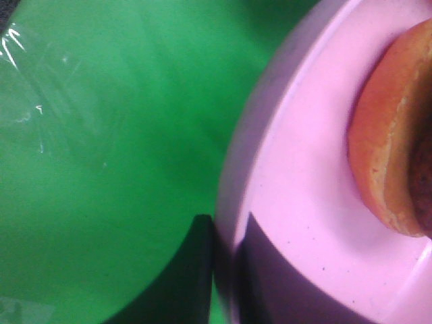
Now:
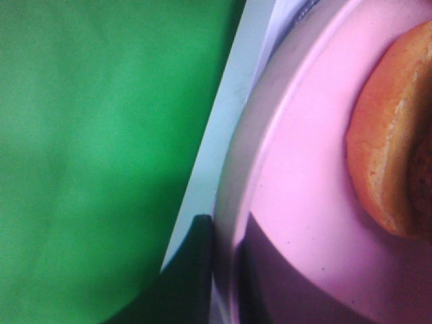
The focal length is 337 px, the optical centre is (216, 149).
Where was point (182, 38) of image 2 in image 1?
hidden
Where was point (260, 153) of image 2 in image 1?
moved
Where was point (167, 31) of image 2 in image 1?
hidden
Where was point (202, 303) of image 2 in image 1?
on the gripper
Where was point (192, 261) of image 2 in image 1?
on the gripper
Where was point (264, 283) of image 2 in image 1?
on the gripper
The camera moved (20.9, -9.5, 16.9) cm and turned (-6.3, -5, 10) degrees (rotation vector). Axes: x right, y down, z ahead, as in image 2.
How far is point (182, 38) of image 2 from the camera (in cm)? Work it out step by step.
In image 1: hidden, so can't triangulate
Estimated depth ≈ 20.1 cm
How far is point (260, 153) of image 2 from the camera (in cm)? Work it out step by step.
In image 1: it moved, so can't triangulate
Estimated depth ≈ 9.1 cm
